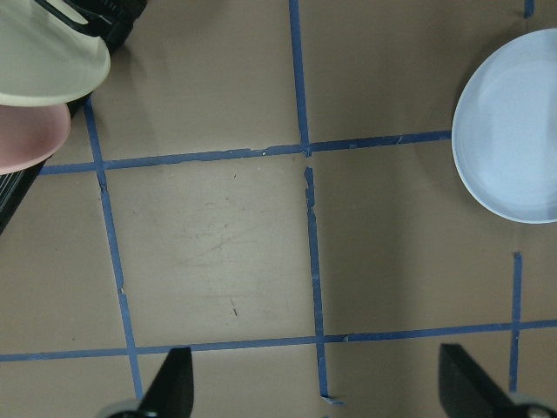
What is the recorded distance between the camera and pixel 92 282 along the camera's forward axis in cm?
50.3

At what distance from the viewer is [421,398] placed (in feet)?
1.722

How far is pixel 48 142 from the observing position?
1.174 feet

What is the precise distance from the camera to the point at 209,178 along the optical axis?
47.1cm

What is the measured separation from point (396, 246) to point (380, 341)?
126 mm

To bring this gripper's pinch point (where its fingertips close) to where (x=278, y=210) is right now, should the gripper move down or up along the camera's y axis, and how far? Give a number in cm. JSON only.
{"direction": "up", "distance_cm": 5.6}

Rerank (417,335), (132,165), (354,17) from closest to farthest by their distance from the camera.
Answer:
(354,17), (132,165), (417,335)

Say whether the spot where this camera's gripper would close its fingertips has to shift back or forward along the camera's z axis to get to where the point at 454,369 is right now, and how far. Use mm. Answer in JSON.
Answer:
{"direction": "back", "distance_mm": 28}

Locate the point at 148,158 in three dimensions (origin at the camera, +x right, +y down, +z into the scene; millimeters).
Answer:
(-156, -57, 467)

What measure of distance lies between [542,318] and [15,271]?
660 millimetres

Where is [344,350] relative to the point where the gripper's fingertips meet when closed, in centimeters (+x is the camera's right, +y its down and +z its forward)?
(6.7, 12.3, 35.3)

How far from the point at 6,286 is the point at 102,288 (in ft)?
0.407

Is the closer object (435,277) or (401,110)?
(401,110)

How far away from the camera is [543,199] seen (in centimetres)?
45.6

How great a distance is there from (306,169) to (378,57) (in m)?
0.143

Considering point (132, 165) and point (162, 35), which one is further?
point (132, 165)

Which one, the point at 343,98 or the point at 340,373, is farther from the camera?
the point at 340,373

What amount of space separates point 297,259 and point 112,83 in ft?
0.961

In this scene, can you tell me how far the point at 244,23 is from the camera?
432 millimetres

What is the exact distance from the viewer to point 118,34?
0.418 metres

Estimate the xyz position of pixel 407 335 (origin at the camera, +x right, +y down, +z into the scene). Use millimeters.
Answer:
(158, 160, 506)

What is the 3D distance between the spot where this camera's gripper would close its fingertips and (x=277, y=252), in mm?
328

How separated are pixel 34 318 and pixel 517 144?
623mm

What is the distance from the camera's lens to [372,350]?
51.2cm

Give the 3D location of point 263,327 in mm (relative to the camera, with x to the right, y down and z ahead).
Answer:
(-24, 151, 510)

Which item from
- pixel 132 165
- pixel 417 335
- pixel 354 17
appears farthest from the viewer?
pixel 417 335

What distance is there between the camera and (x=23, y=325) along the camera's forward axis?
1.704 feet
